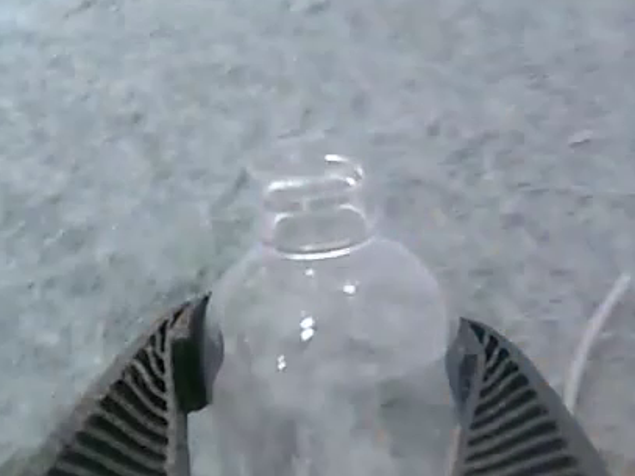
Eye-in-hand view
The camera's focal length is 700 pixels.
1. What's the camera depth reading for point (392, 85)? Use a full sentence.
The z-distance from the camera to point (392, 85) is 13.1 in.
2. Give an estimate of the distance between point (38, 434) and point (89, 158). Use a full sentence.
The distance of point (38, 434) from point (89, 158) is about 4.3 in.
3. Point (354, 81) from point (392, 85), distance? Use a full sentence.
distance from point (354, 81) to point (392, 85) is roughly 0.7 in
4. Can you see whether point (623, 41) or point (89, 158) is farther from the camera? Use a full sentence.
When point (623, 41) and point (89, 158) are compared by camera distance, the farther is point (623, 41).
5. Who is nearer to the camera, point (38, 434) or point (389, 113)? Use a full sentence.
Of point (389, 113) and point (38, 434), the one nearer the lens is point (38, 434).
6. Range to point (323, 144)? Use a full sentence.
The distance from the camera to point (323, 144) is 12.1 in.
7. What distance is point (354, 81) from the camera at? Use a full sentence.
The estimated depth of point (354, 81) from the camera is 12.9 in.
